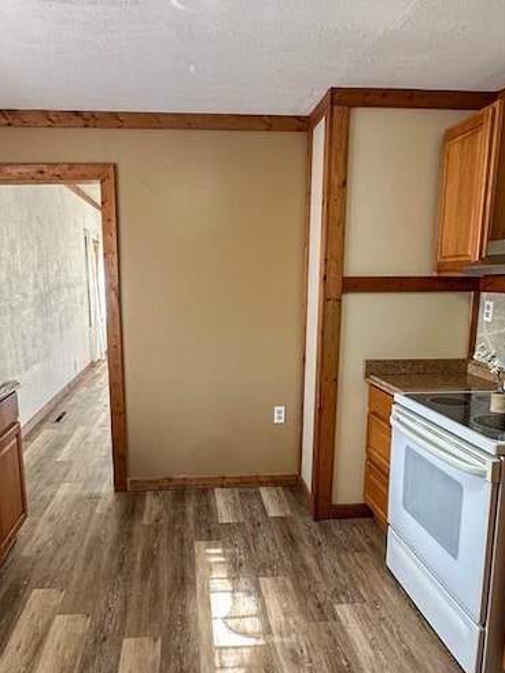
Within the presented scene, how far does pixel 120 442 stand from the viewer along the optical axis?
10.6ft

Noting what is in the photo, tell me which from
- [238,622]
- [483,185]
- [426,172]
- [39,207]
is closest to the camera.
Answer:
[238,622]

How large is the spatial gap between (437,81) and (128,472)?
9.70 feet

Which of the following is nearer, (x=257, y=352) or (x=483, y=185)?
(x=483, y=185)

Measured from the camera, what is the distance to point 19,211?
14.3ft

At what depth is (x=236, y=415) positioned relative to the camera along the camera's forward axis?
132 inches

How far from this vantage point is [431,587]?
2.03m

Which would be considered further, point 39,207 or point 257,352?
point 39,207

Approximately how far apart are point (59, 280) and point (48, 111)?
118 inches

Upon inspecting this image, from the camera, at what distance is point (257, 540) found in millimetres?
2699

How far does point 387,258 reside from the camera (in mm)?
2875

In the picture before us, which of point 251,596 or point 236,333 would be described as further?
point 236,333

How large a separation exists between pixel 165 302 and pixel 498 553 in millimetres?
2287

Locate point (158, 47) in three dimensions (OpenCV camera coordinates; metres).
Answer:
(-0.42, -1.25, 2.17)

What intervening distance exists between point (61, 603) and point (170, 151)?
8.60 ft

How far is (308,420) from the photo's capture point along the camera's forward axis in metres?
3.22

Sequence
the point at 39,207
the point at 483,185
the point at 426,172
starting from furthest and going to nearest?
the point at 39,207 > the point at 426,172 > the point at 483,185

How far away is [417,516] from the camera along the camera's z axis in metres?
2.16

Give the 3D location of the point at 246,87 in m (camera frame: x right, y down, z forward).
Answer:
(-0.05, -1.33, 2.69)

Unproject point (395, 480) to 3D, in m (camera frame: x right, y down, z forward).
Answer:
(0.69, 0.71, 2.38)

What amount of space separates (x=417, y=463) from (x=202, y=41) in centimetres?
205

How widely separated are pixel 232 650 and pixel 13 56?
275 centimetres

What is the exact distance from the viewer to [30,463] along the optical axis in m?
3.67
